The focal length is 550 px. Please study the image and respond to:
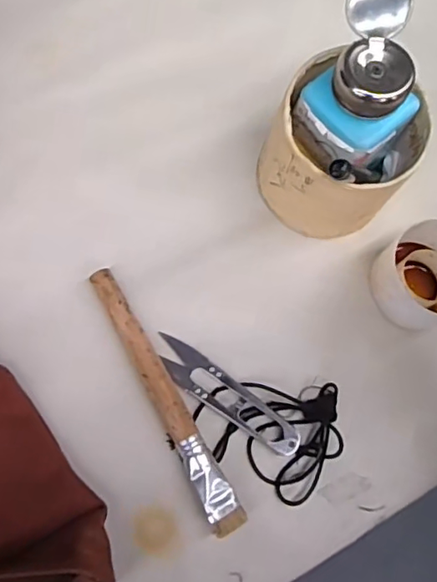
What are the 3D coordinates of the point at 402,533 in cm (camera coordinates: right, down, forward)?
(31.6, 41.7, 97.3)

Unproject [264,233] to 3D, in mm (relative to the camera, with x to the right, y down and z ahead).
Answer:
(30, -38, 362)

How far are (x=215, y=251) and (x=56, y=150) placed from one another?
131 mm

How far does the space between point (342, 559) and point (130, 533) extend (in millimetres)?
813

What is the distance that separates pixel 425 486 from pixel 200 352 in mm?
158

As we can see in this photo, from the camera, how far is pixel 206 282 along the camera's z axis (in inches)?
13.88

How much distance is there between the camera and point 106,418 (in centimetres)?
31.9

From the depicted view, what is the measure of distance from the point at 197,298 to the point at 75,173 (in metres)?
0.120

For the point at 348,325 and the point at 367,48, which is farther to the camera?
the point at 348,325

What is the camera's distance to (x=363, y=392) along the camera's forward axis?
0.346 meters

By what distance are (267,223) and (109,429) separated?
6.42 inches

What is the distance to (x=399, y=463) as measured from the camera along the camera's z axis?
1.118ft

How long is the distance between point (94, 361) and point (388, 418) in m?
0.183

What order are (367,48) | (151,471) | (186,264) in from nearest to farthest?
(367,48), (151,471), (186,264)

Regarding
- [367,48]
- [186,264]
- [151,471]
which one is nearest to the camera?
[367,48]

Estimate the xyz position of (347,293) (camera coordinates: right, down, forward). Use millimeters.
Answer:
(83, 1, 355)

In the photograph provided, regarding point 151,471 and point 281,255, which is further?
point 281,255

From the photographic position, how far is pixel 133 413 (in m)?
0.321

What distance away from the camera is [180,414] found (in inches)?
12.47

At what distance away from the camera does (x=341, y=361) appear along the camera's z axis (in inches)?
13.62

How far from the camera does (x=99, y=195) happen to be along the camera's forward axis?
0.363m

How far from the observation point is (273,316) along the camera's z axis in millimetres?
352
